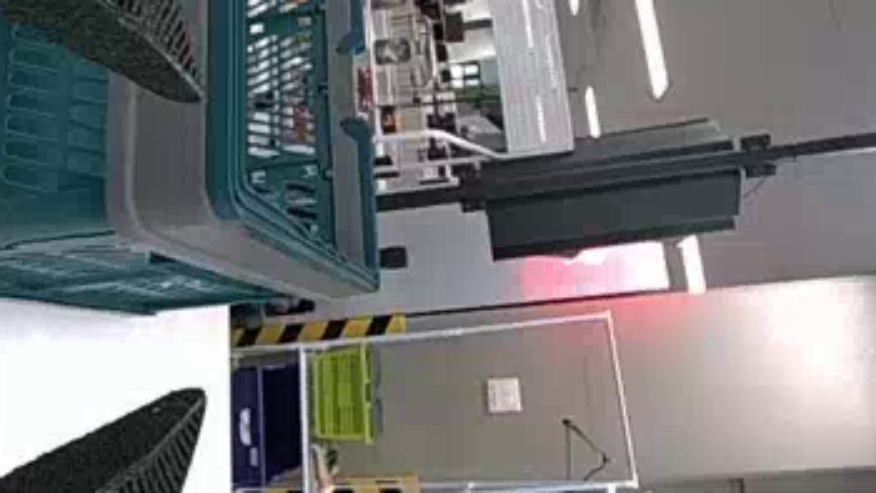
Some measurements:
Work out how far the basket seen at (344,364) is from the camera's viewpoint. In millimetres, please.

1935 mm

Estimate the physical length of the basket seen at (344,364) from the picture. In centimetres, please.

29.8 cm

